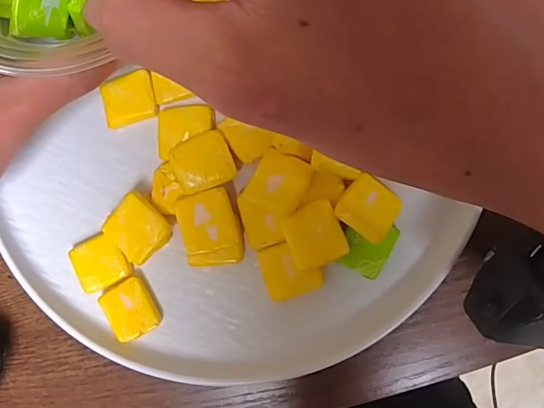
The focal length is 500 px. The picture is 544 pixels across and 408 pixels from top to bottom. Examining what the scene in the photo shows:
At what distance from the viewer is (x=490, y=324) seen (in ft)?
0.505

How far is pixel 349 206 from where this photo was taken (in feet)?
0.629

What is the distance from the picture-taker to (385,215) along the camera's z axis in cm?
19.3

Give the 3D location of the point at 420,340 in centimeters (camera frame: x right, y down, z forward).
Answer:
(6.9, 6.1, 21.6)

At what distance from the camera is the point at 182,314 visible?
0.210m

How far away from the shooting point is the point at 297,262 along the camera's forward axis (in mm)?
194

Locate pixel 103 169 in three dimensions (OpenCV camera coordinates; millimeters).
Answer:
(-74, -16, 213)

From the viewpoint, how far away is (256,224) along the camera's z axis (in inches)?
7.94

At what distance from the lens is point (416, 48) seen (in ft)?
0.270

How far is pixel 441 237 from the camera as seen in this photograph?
0.200 m

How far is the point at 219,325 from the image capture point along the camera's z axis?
209mm
